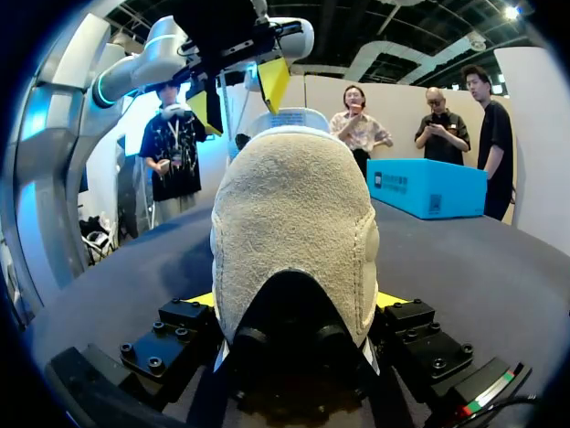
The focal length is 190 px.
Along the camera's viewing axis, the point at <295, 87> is 1.698 meters out.
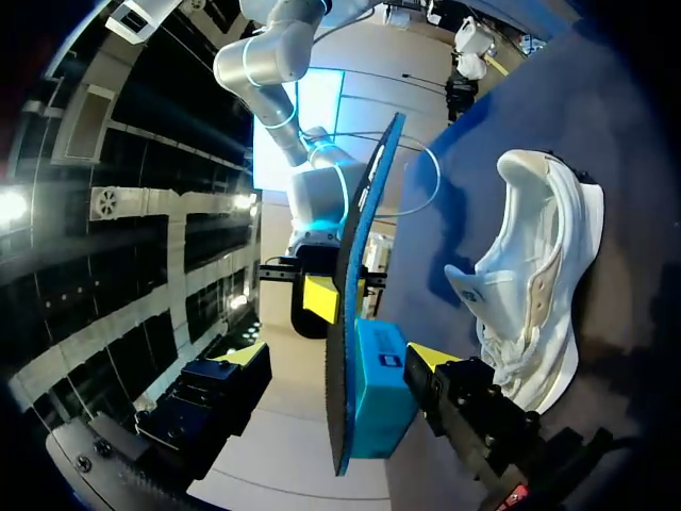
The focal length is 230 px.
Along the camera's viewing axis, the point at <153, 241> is 2.913 meters out.
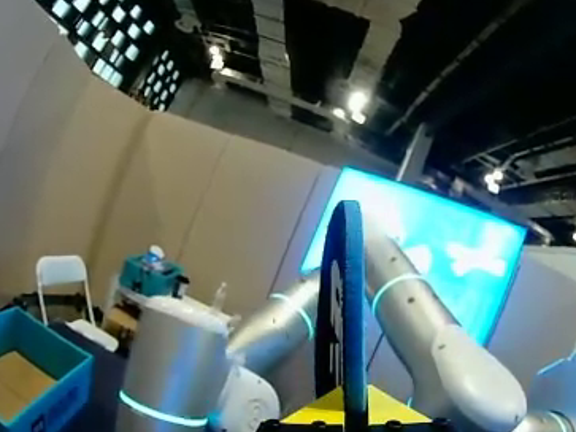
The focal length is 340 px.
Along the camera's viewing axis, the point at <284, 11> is 5.243 meters out.
